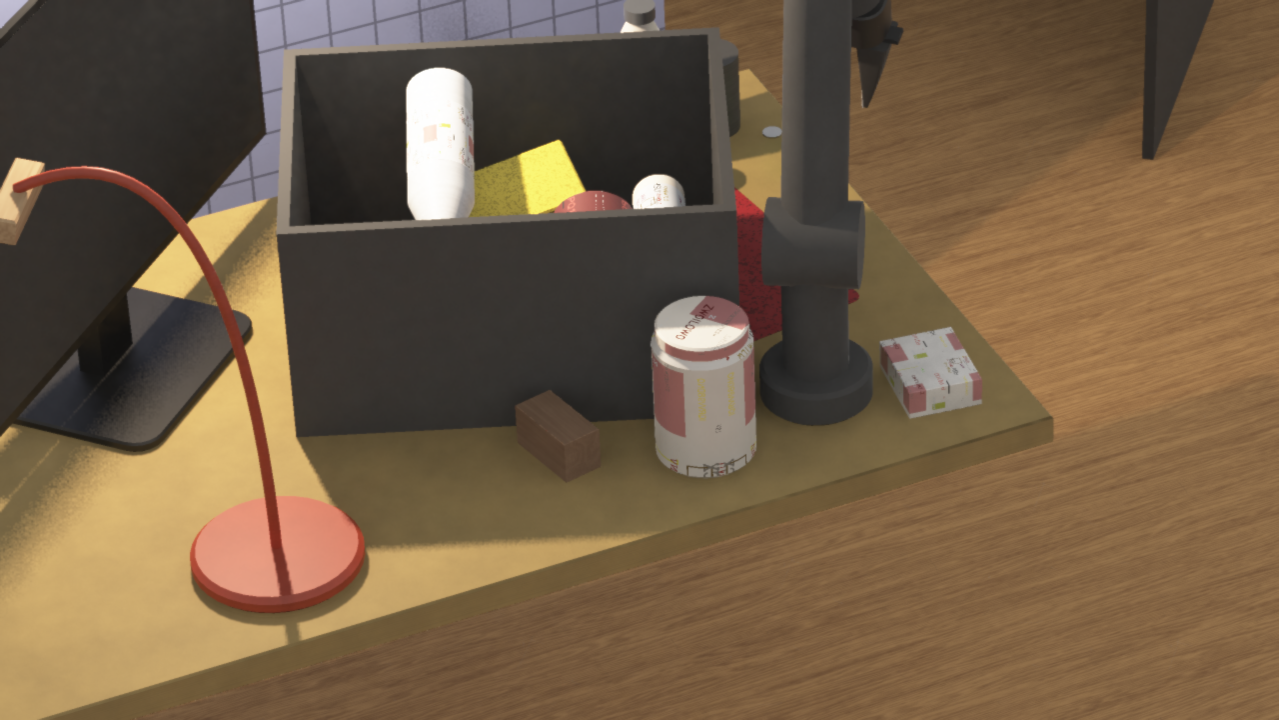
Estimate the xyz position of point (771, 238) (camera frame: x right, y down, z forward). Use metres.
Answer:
(0.115, -0.106, 4.252)

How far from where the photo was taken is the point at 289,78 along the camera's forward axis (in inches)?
174.48

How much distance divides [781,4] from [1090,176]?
54.5 cm

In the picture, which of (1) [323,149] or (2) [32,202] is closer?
(2) [32,202]

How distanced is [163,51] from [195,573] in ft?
1.647

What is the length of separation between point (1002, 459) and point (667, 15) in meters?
1.013

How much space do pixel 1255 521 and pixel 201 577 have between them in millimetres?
1508

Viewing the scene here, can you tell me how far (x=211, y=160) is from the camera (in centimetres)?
451.7

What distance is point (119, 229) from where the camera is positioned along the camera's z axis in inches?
172.09

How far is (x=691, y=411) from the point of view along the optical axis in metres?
4.239

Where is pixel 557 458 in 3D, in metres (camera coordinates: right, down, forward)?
(-0.072, 0.087, 4.286)

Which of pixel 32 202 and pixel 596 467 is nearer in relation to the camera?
pixel 32 202

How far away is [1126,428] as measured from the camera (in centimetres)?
541.0

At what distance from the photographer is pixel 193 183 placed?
14.738ft

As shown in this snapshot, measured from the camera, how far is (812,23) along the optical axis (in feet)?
13.763

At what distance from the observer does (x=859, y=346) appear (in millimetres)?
4380
